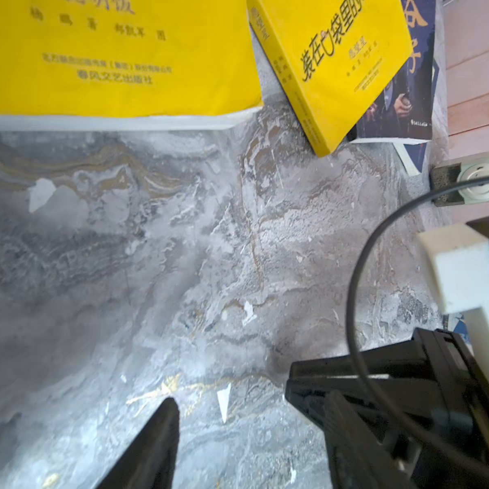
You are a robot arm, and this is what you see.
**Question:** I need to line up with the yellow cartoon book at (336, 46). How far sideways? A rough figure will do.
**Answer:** right by 62 mm

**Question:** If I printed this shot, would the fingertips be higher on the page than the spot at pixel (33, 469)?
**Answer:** yes

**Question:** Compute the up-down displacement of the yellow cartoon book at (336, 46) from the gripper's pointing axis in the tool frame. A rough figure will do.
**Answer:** up by 122 mm

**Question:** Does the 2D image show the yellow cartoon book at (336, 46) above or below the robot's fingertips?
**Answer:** above

